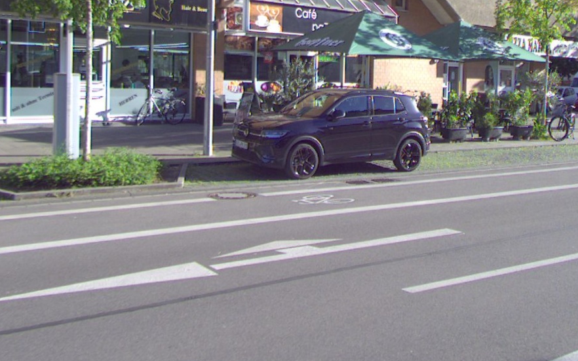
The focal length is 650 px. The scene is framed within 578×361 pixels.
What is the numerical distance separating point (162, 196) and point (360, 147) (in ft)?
13.6

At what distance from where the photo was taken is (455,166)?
539 inches

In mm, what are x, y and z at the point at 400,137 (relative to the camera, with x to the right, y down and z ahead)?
(2190, -824, 12748)

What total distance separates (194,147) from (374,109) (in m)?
3.96

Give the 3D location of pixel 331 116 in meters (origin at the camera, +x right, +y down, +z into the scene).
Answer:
(0.78, -1.13, 11.92)

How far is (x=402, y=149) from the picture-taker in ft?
43.2

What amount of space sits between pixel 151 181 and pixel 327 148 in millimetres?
3346

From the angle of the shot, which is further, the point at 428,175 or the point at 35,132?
the point at 35,132

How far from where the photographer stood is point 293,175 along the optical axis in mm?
11784

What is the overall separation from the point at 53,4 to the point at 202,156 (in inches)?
161

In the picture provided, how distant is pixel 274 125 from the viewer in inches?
455

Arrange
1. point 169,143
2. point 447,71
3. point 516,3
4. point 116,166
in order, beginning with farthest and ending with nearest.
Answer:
point 447,71, point 516,3, point 169,143, point 116,166

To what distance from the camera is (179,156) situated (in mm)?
12926

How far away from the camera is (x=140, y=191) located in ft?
33.0

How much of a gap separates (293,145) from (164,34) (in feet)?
35.9

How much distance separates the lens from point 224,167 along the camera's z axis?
12.5 m

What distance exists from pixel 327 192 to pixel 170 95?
10.5 m

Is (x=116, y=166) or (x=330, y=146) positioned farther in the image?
(x=330, y=146)

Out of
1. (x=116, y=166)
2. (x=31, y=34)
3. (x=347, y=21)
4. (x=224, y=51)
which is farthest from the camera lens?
(x=224, y=51)

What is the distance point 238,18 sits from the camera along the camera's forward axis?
20.5 meters

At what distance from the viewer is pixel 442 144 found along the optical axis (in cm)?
1653

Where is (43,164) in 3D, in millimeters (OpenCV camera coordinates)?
(-3753, -240, 10078)

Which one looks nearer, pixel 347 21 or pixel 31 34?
pixel 347 21
